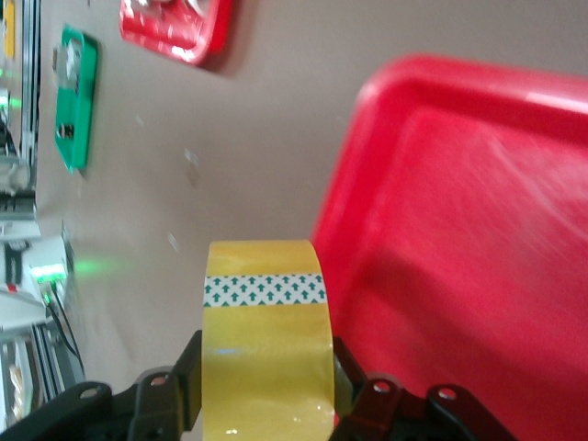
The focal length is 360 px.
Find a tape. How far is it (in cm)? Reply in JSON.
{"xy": [265, 340], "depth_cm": 13.2}
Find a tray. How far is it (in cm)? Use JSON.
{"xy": [478, 276], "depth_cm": 20.8}
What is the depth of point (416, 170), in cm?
23.5
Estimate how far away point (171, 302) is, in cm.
52.9
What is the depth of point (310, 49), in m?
0.307
